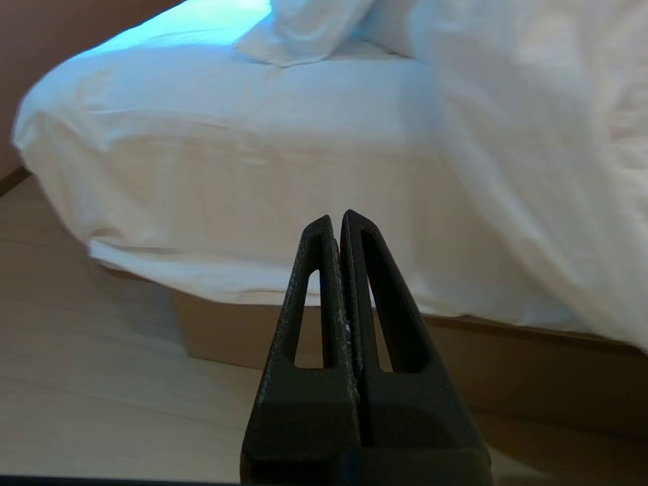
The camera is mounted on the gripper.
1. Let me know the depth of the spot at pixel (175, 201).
0.625 m.
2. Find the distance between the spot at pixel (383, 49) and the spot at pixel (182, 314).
0.569 m.
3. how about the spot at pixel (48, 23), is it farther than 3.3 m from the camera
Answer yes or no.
No.
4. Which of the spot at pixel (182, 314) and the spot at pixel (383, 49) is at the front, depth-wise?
The spot at pixel (383, 49).
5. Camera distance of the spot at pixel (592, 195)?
0.347 m.
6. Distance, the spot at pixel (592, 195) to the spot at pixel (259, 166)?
0.357 m.
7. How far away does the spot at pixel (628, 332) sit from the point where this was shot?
0.392 m.
